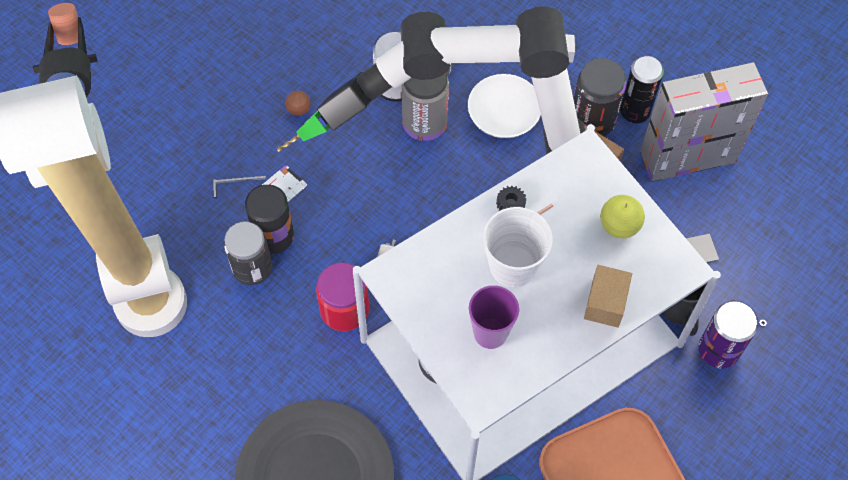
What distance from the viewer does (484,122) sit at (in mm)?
2128

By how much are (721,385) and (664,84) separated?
0.473 meters

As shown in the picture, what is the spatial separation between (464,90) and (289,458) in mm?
710

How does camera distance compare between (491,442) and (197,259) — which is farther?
(197,259)

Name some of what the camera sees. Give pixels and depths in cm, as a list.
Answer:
- box (608,296): 165.4 cm
- can (271,216): 191.8 cm

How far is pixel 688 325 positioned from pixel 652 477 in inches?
9.19

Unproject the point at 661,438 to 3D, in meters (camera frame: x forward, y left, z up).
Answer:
(1.882, -0.358, -0.299)

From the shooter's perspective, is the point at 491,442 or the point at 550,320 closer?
the point at 550,320

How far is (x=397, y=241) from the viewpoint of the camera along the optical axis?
6.679ft

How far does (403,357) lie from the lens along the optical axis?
6.358ft

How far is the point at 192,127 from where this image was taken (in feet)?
6.983

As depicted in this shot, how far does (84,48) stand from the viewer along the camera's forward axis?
170.1 cm

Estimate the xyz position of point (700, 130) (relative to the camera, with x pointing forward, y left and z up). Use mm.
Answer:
(1962, -435, 172)

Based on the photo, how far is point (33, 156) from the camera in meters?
1.308

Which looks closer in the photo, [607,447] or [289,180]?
[607,447]

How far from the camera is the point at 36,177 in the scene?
151.3 cm

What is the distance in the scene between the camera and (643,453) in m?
1.879

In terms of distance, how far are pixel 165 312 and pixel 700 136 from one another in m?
0.887
